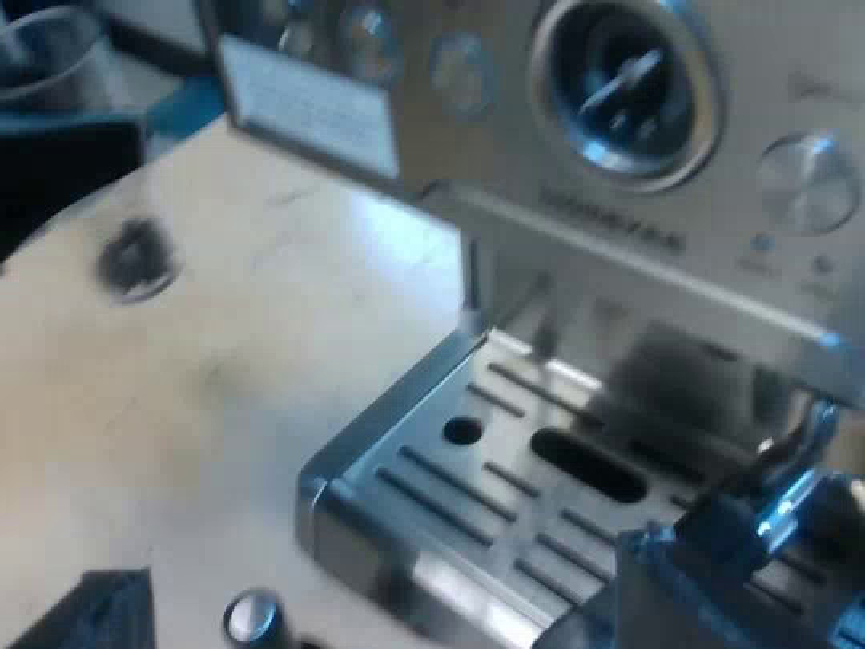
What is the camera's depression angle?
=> 43 deg
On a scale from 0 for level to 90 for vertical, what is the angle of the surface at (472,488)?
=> 1 deg
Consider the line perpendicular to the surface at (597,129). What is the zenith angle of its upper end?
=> 83 deg
